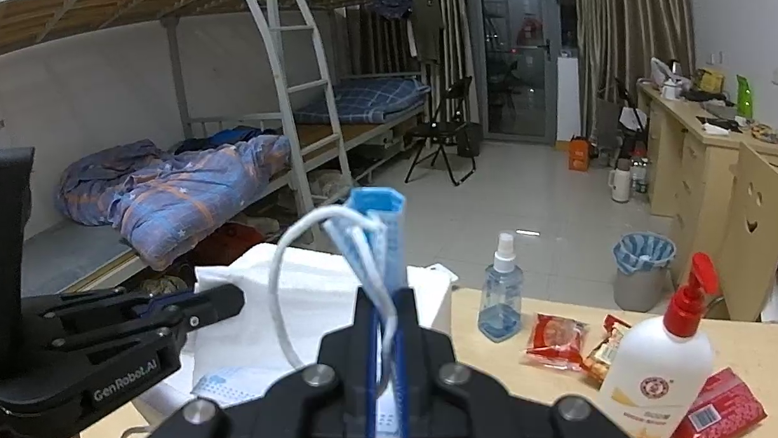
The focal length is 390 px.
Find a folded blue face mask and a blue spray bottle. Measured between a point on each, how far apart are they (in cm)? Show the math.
Folded blue face mask: at (383, 236), depth ~ 10.3 cm
Blue spray bottle: at (501, 293), depth ~ 39.0 cm
Gap across the image ~ 15.3 cm
Depth gap = 39.0 - 10.3 = 28.7 cm
Distance = sqrt(gap across the image**2 + depth gap**2) = sqrt(15.3**2 + 28.7**2) = 32.5 cm
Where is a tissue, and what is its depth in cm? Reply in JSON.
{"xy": [314, 312], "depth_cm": 23.2}
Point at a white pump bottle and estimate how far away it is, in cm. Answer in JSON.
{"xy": [663, 369], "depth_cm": 19.2}
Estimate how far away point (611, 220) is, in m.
2.087
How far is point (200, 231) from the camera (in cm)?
132.8
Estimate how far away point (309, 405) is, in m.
0.070
